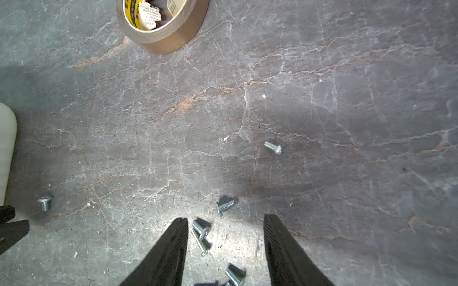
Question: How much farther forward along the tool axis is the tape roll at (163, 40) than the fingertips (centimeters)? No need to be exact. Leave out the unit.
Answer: 12

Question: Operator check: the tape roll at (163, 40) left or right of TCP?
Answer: left

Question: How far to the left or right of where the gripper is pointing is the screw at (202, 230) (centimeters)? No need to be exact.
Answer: 2 left

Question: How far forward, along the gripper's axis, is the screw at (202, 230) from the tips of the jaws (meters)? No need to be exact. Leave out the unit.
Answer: 0.03

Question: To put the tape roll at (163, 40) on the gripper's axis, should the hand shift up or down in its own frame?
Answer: up

